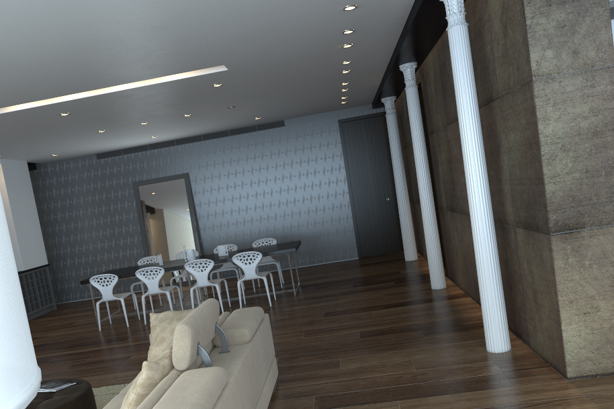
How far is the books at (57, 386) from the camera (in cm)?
463.3
